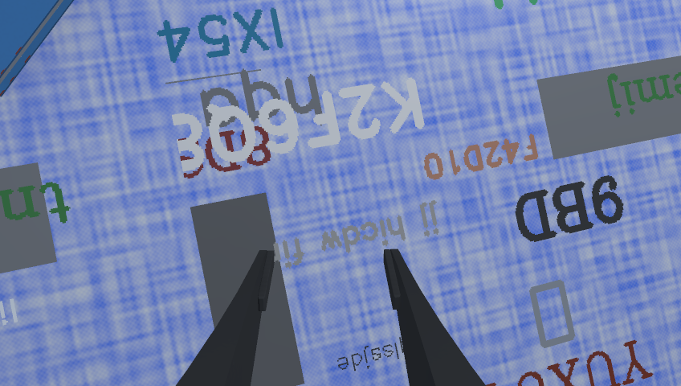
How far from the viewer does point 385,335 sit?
0.619 ft

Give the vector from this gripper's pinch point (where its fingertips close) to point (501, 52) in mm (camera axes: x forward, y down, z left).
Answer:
(40, -69, -62)

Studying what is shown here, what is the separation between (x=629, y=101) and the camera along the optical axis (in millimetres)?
216

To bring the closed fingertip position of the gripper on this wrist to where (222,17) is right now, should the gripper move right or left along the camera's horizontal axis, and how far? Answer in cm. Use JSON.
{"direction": "left", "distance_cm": 3.5}

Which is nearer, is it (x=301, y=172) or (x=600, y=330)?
(x=301, y=172)

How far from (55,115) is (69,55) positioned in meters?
0.019

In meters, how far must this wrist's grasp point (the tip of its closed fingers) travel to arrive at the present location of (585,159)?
0.109

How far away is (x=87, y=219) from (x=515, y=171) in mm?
145

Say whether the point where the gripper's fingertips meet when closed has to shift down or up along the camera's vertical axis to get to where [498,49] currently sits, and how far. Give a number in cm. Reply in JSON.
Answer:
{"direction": "up", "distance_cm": 7.1}

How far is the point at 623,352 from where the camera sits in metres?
0.209

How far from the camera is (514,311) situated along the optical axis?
7.87 inches

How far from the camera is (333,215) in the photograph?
7.38 inches

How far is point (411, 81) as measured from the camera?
0.197 metres

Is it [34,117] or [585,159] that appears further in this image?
[585,159]

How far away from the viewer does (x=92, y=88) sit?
0.173m

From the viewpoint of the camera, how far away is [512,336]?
0.199 m

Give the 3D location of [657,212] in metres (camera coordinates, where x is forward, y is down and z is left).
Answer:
(0.216, 0.008, -0.121)

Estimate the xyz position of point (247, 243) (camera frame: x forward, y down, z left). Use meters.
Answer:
(0.181, 0.016, 0.030)

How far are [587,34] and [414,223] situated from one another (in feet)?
0.330

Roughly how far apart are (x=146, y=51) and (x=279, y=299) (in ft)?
0.293

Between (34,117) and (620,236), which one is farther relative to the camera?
(620,236)

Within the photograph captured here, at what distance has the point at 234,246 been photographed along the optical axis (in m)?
0.180

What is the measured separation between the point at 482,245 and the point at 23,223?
0.147 meters

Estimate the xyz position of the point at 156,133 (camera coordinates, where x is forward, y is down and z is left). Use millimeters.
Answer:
(177, -19, 57)
